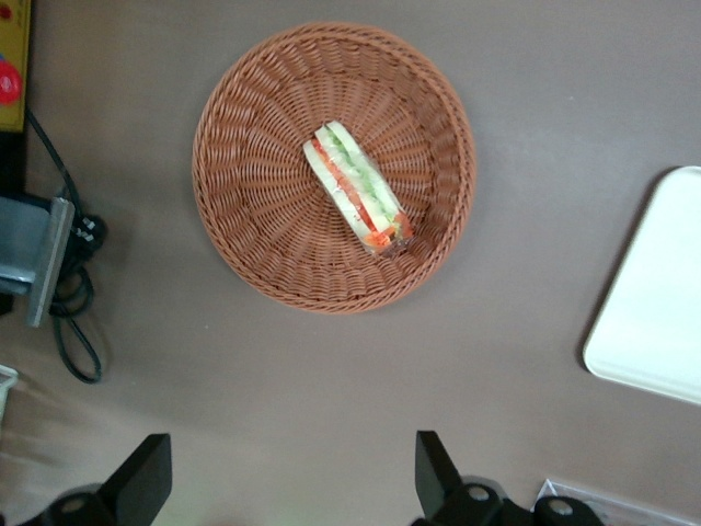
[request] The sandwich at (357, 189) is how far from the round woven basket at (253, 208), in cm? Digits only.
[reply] 15.5
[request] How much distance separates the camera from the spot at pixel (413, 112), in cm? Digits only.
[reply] 46.1
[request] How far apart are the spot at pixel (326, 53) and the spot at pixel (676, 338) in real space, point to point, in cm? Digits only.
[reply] 52.8
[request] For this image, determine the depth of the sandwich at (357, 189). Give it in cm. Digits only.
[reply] 39.7
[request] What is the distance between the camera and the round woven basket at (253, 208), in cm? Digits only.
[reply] 49.5
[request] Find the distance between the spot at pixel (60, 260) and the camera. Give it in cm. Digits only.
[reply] 46.3
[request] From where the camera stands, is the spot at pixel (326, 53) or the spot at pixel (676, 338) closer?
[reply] spot at pixel (326, 53)
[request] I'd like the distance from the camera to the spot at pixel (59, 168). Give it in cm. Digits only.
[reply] 50.1
